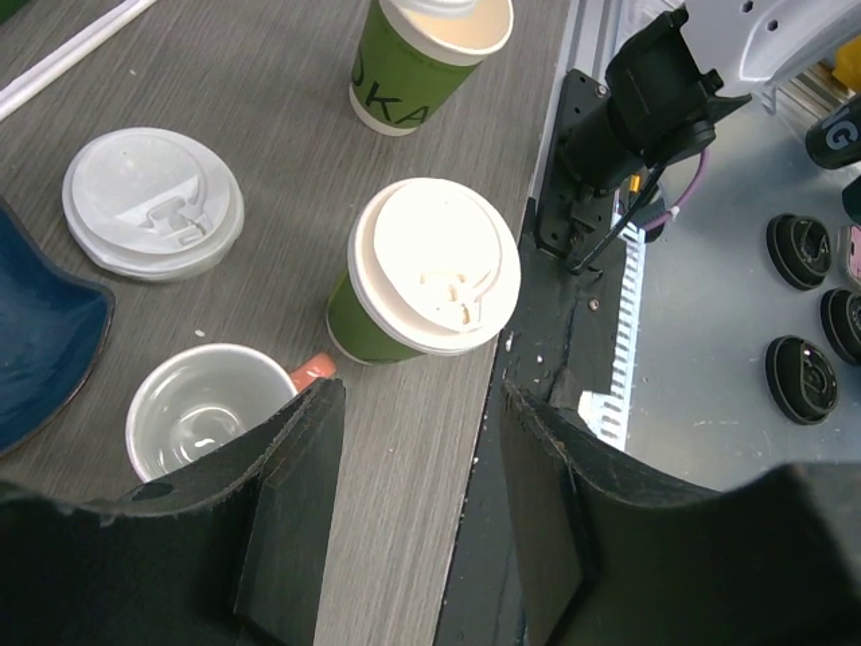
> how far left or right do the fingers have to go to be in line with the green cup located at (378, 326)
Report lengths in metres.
0.020 m left
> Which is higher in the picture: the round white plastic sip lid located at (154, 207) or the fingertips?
The round white plastic sip lid located at (154, 207)
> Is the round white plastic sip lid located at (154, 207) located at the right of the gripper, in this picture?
Nope
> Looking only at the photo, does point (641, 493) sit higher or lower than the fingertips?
Lower
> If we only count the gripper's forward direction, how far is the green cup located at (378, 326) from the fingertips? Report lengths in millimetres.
74 mm
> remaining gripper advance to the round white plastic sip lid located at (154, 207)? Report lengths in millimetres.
151 mm
